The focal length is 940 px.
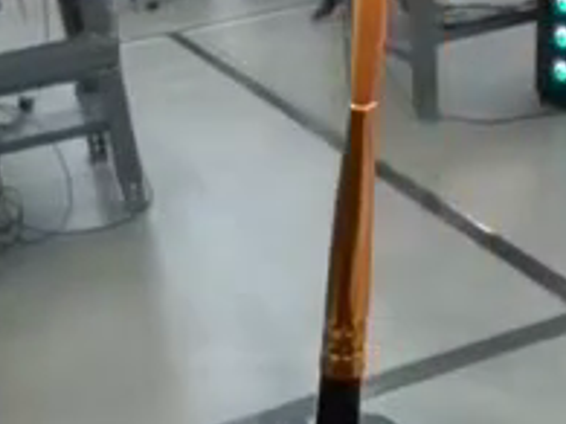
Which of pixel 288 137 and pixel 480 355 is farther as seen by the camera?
pixel 288 137

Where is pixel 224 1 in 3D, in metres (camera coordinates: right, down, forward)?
(-0.338, -1.178, 5.472)

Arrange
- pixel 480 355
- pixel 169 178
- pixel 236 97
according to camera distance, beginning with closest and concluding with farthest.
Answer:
pixel 480 355, pixel 169 178, pixel 236 97

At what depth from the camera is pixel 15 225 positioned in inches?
114.73

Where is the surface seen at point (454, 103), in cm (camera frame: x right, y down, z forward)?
(61.3, -38.5, 349.0)

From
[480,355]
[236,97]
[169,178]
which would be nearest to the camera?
[480,355]

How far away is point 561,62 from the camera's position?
3273 mm

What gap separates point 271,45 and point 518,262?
97.84 inches

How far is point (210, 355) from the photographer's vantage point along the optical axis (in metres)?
2.15

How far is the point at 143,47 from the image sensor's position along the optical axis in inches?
190.32

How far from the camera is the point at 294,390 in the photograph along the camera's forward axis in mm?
1981

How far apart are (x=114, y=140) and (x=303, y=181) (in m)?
0.61

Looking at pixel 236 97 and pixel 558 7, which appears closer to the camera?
pixel 558 7

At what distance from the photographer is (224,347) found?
2168 mm

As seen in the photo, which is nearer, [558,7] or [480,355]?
[480,355]

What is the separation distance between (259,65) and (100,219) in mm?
1576

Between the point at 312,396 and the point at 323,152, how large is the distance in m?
1.43

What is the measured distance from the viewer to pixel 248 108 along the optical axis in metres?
3.77

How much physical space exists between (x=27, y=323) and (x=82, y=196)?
0.83m

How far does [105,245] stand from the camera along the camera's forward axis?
9.082 ft

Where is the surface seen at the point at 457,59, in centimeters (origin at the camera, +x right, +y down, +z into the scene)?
(69.6, -60.5, 391.9)

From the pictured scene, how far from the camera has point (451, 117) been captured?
3.37 metres

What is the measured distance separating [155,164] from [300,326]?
1.30m
